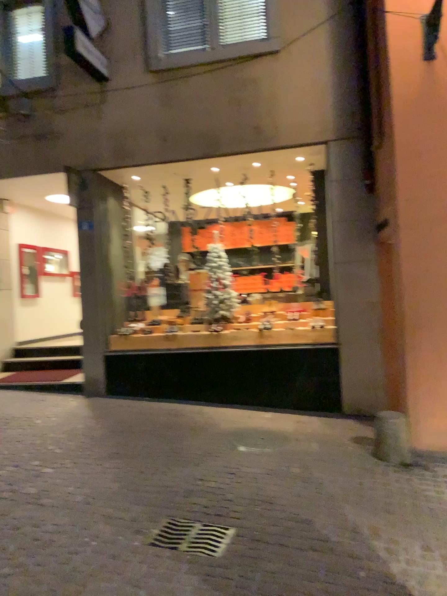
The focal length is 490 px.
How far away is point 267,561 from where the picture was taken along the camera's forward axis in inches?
111

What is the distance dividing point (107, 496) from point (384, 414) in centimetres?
264

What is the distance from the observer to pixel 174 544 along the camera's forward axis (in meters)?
2.99

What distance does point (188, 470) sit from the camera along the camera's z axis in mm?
4141

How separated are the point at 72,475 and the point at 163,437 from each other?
3.72 feet

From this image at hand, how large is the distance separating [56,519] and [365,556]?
1971 millimetres

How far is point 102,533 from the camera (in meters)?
3.11

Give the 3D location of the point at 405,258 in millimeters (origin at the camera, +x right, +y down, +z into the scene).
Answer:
(1801, -326, 4879)

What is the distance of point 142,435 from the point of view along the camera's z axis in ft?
16.3

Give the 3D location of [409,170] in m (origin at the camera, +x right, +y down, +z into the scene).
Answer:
(1.82, -1.18, 4.82)

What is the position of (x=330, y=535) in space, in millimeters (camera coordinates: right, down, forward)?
(689, 1554, 3152)

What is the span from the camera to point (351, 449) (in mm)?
4746

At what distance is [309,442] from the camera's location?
16.1 feet

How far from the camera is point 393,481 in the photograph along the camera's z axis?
404 centimetres

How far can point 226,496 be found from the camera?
368 centimetres
